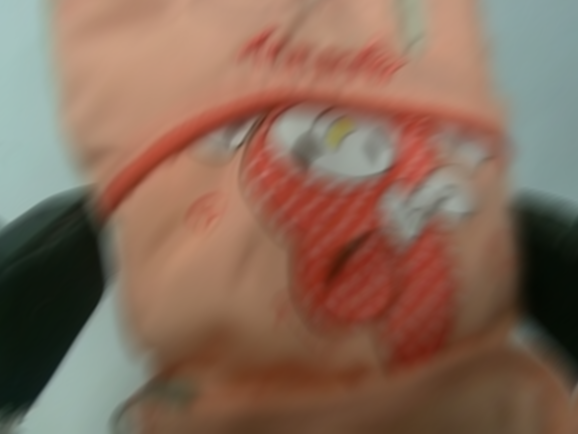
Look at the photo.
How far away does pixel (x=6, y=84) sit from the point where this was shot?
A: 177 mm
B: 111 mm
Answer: A
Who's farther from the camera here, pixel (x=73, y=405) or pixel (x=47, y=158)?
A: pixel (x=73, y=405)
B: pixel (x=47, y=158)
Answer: B
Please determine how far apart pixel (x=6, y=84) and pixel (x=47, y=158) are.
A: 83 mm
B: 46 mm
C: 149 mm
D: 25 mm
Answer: B
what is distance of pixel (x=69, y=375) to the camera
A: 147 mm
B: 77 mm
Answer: A
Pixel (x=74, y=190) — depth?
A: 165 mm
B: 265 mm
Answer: A
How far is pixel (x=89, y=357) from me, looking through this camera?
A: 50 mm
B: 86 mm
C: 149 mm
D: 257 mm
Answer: C
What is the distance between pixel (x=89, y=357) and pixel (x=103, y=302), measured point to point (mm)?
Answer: 21 mm.
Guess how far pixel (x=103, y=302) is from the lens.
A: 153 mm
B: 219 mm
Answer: A
